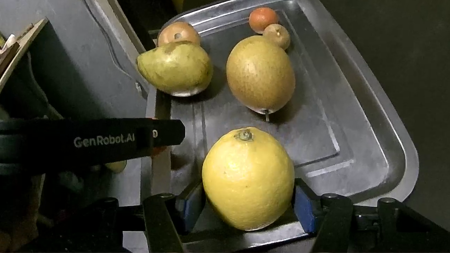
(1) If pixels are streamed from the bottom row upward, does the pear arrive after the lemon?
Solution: yes
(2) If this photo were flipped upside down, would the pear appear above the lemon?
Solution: no
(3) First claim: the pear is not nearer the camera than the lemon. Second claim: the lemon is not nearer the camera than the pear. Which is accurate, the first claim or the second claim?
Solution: the first claim
